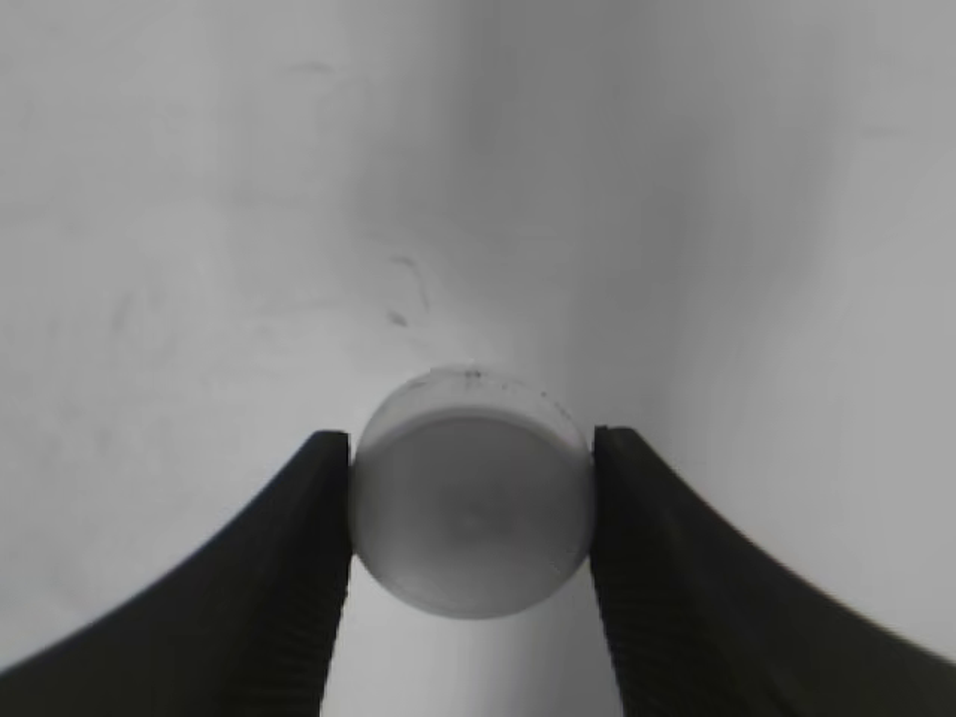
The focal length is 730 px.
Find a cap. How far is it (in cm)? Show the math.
Location: (468, 516)
Edges: (350, 493), (593, 493)
Span in pixels = 593 − 350 = 243 px
Real span ≈ 3.7 cm
Depth = focal length × real span ÷ span in pixels = 730 × 3.7 ÷ 243 = 11.1 cm
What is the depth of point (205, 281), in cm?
17.7
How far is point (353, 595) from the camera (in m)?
0.197
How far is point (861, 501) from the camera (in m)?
0.190
